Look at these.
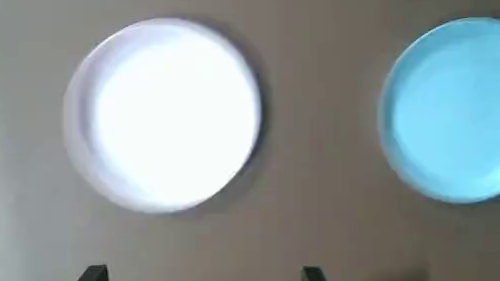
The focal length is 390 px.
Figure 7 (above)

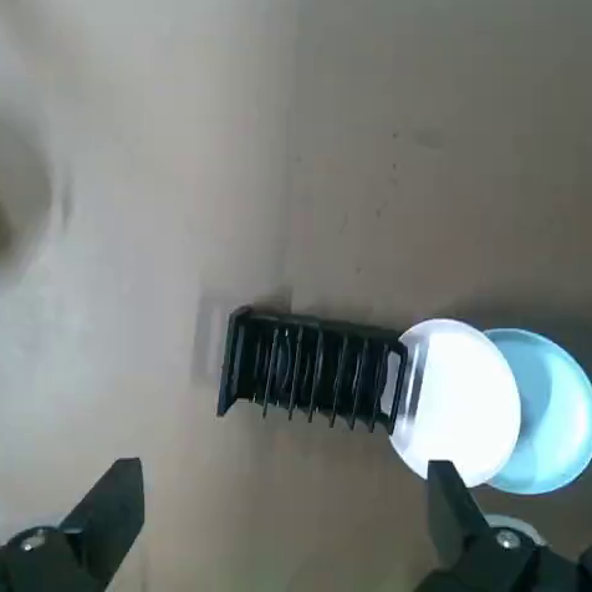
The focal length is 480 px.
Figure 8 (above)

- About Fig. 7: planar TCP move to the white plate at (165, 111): 0.06 m to the left, then 0.05 m up
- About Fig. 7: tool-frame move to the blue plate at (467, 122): 0.26 m to the right, then 0.04 m up, then 0.27 m forward
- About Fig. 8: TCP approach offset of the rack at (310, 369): 0.43 m
